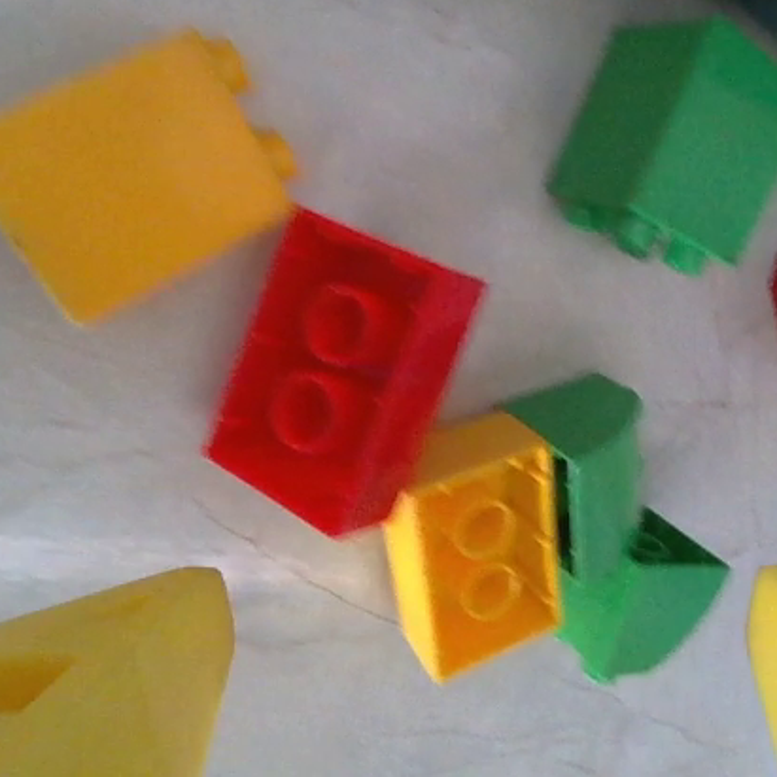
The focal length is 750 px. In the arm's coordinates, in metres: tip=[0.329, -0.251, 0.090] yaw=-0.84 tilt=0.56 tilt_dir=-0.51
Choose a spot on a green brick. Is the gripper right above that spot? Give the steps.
Green brick: pixel (685, 133)
Where the gripper would land: (376, 488)
Error right in the image ≈ 0.064 m
Error up in the image ≈ 0.056 m
Image right, in the arm's axes = (cos(yaw), sin(yaw)) = (cos(-0.84), sin(-0.84)) = (0.667, -0.745)
Image up, in the arm's axes = (-sin(yaw), cos(yaw)) = (0.745, 0.667)
Move = error right × image right + error up × image up = 0.064 × (0.667, -0.745) + 0.056 × (0.745, 0.667) = (0.084, -0.010) m
Target = tip + move = (0.329, -0.251) + (0.084, -0.010) = (0.413, -0.261) m
Distance to move = √(0.084² + (-0.010)²) = 0.085 m
Lined up (within 0.02 m)? 0.085 ≥ 0.02, so no
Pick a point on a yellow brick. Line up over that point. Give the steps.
Yellow brick: pixel (121, 176)
Where the gripper would land: (376, 488)
Error right in the image ≈ -0.030 m
Error up in the image ≈ 0.051 m
Image right, in the arm's axes = (cos(yaw), sin(yaw)) = (cos(-0.84), sin(-0.84)) = (0.667, -0.745)
Image up, in the arm's axes = (-sin(yaw), cos(yaw)) = (0.745, 0.667)
Move = error right × image right + error up × image up = -0.030 × (0.667, -0.745) + 0.051 × (0.745, 0.667) = (0.018, 0.056) m
Target = tip + move = (0.329, -0.251) + (0.018, 0.056) = (0.347, -0.195) m
Distance to move = √(0.018² + 0.056²) = 0.059 m
Lined up before moving (within 0.02 m)? 0.059 ≥ 0.02, so no
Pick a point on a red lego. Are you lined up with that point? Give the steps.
Red lego: pixel (356, 333)
Where the gripper would land: (376, 488)
Error right in the image ≈ 0.002 m
Error up in the image ≈ 0.024 m
Image right, in the arm's axes = (cos(yaw), sin(yaw)) = (cos(-0.84), sin(-0.84)) = (0.667, -0.745)
Image up, in the arm's axes = (-sin(yaw), cos(yaw)) = (0.745, 0.667)
Move = error right × image right + error up × image up = 0.002 × (0.667, -0.745) + 0.024 × (0.745, 0.667) = (0.019, 0.015) m
Target = tip + move = (0.329, -0.251) + (0.019, 0.015) = (0.348, -0.236) m
Distance to move = √(0.019² + 0.015²) = 0.024 m
Lined up (within 0.02 m)? 0.024 ≥ 0.02, so no
